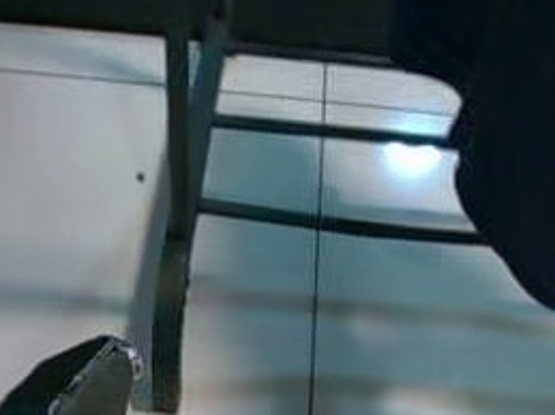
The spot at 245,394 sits 843 mm from the camera.
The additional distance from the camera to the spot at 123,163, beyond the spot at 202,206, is 206 mm.
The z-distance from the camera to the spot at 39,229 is 955 mm.
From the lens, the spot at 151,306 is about 899 mm away.
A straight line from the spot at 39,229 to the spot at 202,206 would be 234 mm long.
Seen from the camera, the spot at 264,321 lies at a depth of 892 mm.
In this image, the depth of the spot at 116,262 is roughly 934 mm.
